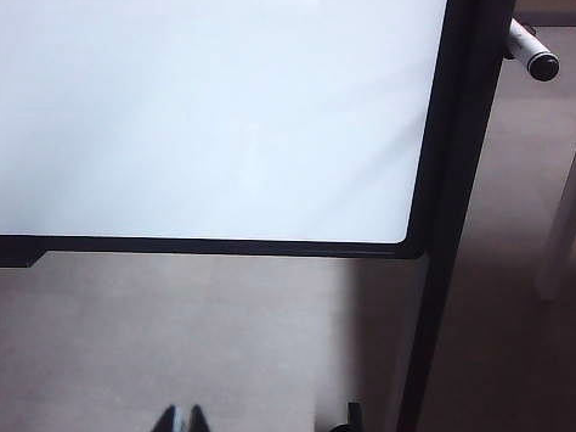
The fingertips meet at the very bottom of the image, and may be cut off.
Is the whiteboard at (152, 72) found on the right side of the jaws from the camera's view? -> no
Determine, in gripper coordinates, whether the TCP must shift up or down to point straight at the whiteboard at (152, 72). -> down
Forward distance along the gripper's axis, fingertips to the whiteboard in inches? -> roughly 12.4 inches
